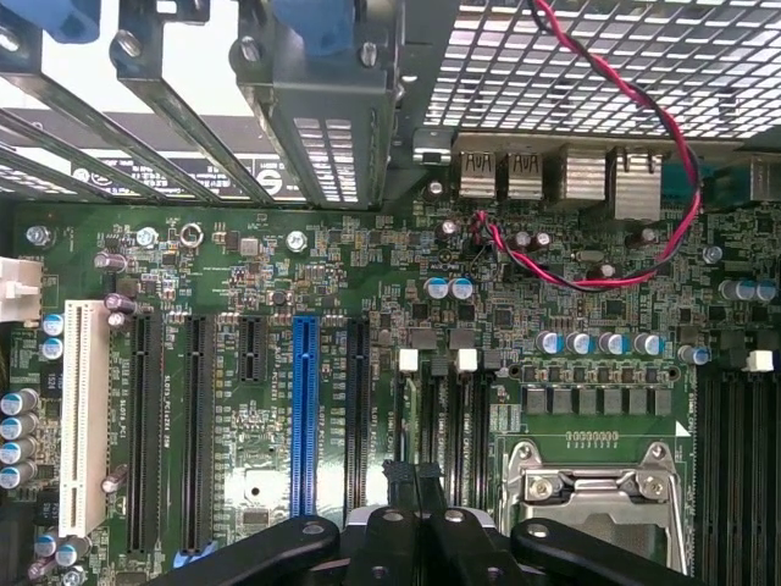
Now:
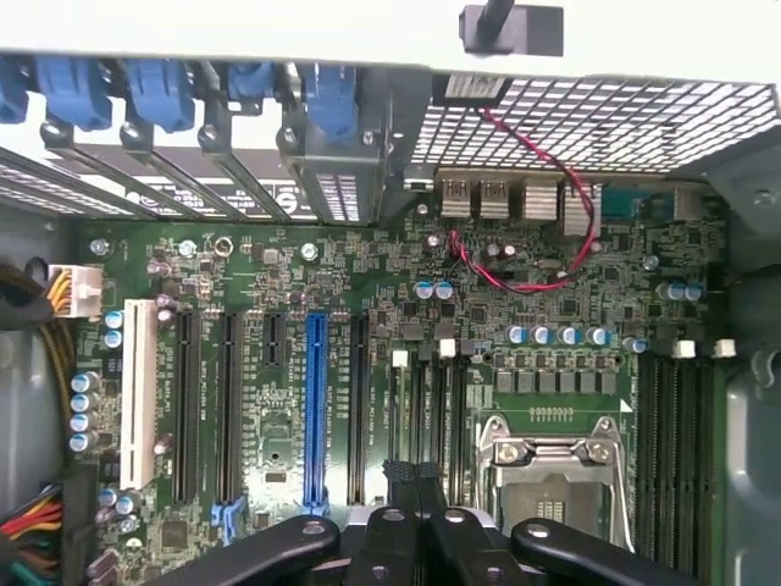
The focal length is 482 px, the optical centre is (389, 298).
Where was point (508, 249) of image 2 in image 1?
[541, 237]
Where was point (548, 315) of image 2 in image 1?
[588, 319]
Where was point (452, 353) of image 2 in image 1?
[473, 366]
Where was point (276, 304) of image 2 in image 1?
[256, 306]
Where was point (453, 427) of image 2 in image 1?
[473, 457]
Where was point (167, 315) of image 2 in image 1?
[120, 319]
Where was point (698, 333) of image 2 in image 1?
[772, 341]
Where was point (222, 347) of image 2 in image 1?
[188, 358]
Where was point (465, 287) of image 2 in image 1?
[487, 285]
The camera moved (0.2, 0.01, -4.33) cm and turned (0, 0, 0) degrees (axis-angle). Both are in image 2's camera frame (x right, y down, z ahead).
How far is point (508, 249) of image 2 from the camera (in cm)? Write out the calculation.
In image 1: (541, 237)
Lens distortion: small
Without the rotation = (541, 237) rotated by (0, 0, 0) degrees = (541, 237)
Shift in x = 541 - 508 = 33 px
Pixels from centre = 541 - 389 = 152 px
Depth = (focal length * move right - pixels from centre * move ahead) / shift = (482 * 0.2 - 152 * (-4.33)) / 33 = (96.4 - (-658.16)) / 33 = 754.56 / 33 = 22.9 cm
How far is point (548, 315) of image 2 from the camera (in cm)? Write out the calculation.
In image 1: (588, 319)
Lens distortion: small
Without the rotation = (588, 319) rotated by (0, 0, 0) degrees = (588, 319)
Shift in x = 588 - 548 = 40 px
Pixels from centre = 588 - 389 = 199 px
Depth = (focal length * move right - pixels from centre * move ahead) / shift = (482 * 0.2 - 199 * (-4.33)) / 40 = (96.4 - (-861.67)) / 40 = 958.07 / 40 = 24.0 cm
